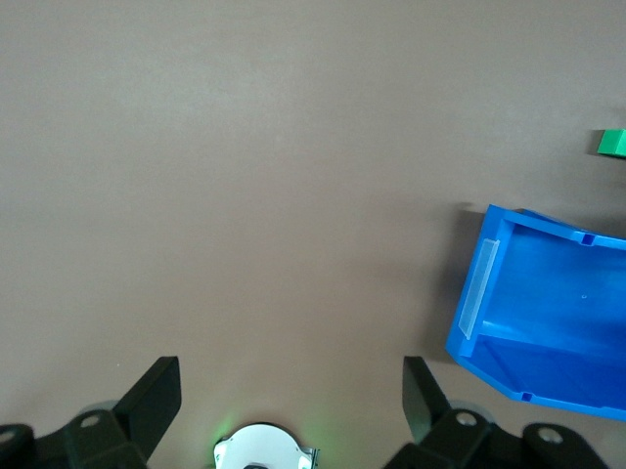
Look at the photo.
[INFO] farther from lens, the surface at (367, 31) or the blue bin located at (547, 322): The blue bin located at (547, 322).
[INFO] farther from lens, the surface at (26, 361) or the surface at (298, 200): The surface at (26, 361).
[INFO] the surface at (543, 369) distance from lens: 576 millimetres.
[INFO] the surface at (471, 49) z-depth: 539 millimetres.
[INFO] point-to-point distance the surface at (367, 31)–the green cube located at (611, 143): 384 millimetres.
[INFO] the green cube located at (611, 143) depth from viewpoint: 537 millimetres.
[INFO] the surface at (590, 182) distance from lens: 573 millimetres.
[INFO] the surface at (241, 194) depth estimate: 612 millimetres.
